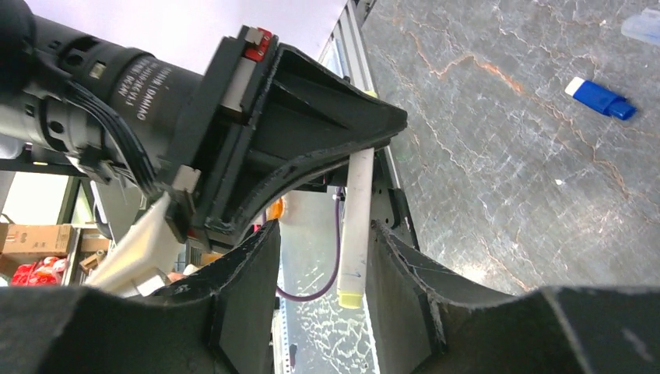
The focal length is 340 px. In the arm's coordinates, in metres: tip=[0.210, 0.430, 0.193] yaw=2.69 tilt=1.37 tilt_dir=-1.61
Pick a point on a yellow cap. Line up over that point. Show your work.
Yellow cap: at (349, 298)
Going straight down, the gripper lands at: (324, 225)
Offset right in the picture ≈ -0.009 m (measured in the arm's xy plane; from this camera angle, the point appears right of the landing spot)
Offset up in the picture ≈ -0.032 m
Picture right, in the arm's axes = (cos(yaw), sin(yaw)) = (cos(2.69), sin(2.69)) = (-0.900, 0.436)
Picture up, in the arm's axes = (-sin(yaw), cos(yaw)) = (-0.436, -0.900)
Move = offset right × picture right + offset up × picture up = -0.009 × (-0.900, 0.436) + (-0.032) × (-0.436, -0.900) = (0.022, 0.025) m
Target = tip + move = (0.210, 0.430) + (0.022, 0.025) = (0.232, 0.455) m
Distance to move = √(0.022² + 0.025²) = 0.033 m
Lined up to begin with (within 0.02 m)? 0.033 ≥ 0.02, so no
